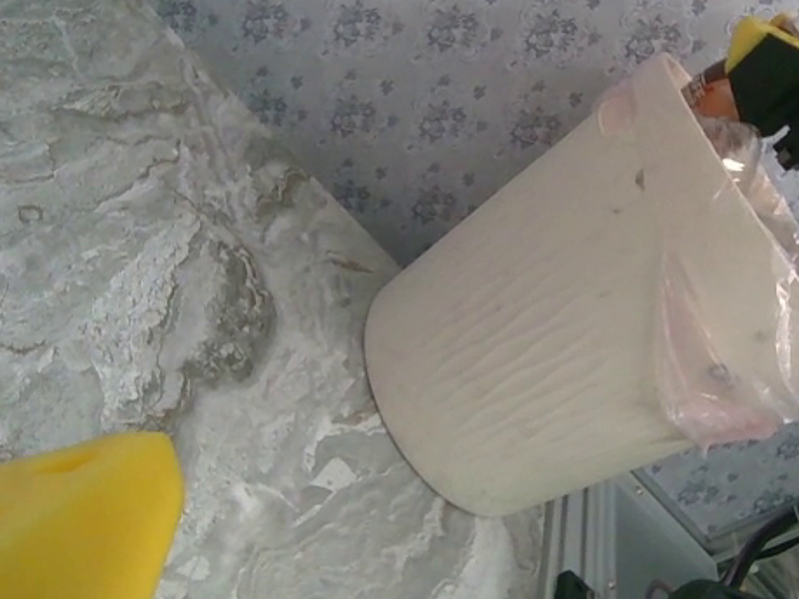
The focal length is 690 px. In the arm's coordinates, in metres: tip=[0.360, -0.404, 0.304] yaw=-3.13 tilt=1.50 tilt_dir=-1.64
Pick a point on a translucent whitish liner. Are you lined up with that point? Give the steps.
Translucent whitish liner: at (772, 342)
Spot straight below the gripper: below the image
Error right in the image ≈ 0.227 m
Error up in the image ≈ 0.221 m
Image right, in the arm's axes = (cos(yaw), sin(yaw)) = (cos(-3.13), sin(-3.13)) = (-1.000, -0.012)
Image up, in the arm's axes = (-sin(yaw), cos(yaw)) = (0.012, -1.000)
Move = error right × image right + error up × image up = 0.227 × (-1.000, -0.012) + 0.221 × (0.012, -1.000) = (-0.224, -0.224) m
Target = tip + move = (0.360, -0.404) + (-0.224, -0.224) = (0.136, -0.628) m
Length of the move = √((-0.224)² + (-0.224)²) = 0.317 m
Lined up (within 0.02 m)? 0.317 ≥ 0.02, so no
